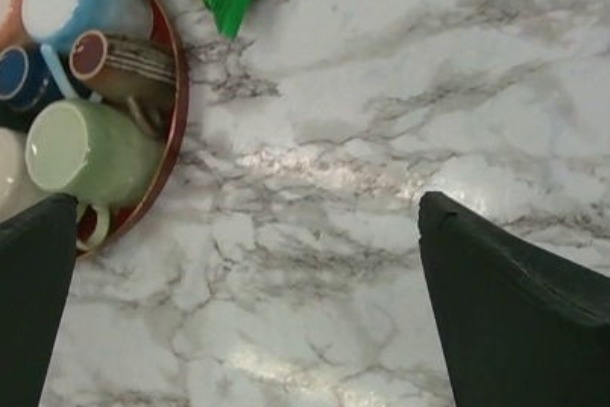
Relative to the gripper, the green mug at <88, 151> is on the left.
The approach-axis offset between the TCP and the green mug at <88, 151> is 8 inches.
